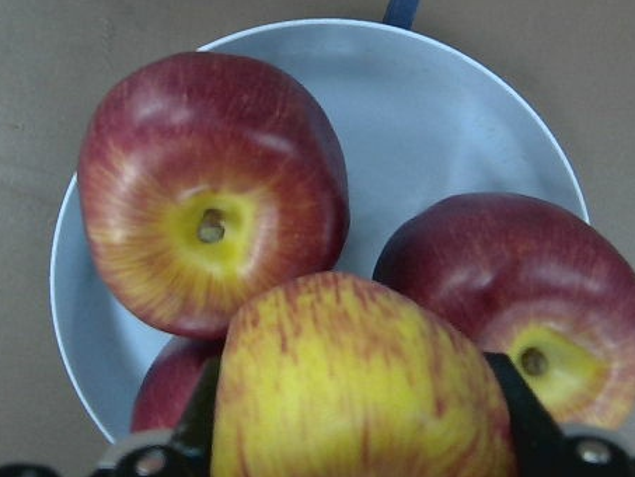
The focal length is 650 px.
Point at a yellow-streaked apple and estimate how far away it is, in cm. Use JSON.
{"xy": [360, 392], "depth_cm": 10.5}
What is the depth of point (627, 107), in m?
0.227
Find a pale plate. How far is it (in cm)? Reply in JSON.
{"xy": [474, 117], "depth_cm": 21.4}
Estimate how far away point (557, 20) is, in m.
0.220
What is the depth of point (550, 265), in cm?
16.8
